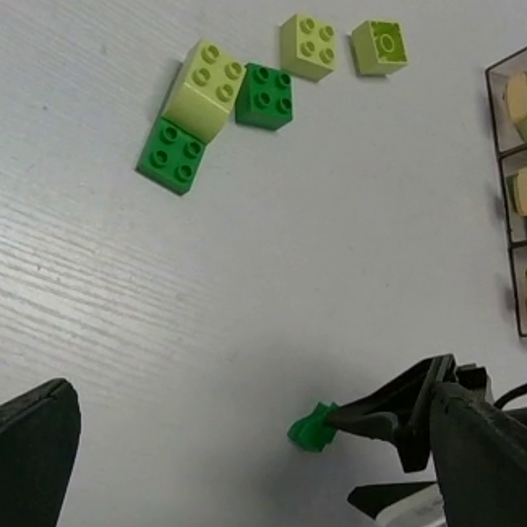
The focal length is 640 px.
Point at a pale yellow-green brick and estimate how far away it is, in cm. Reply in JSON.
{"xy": [206, 89], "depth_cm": 35.7}
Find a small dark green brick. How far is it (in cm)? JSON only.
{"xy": [174, 154], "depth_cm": 36.4}
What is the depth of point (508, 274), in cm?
53.9
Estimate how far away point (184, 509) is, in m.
0.36
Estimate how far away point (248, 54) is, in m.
0.41
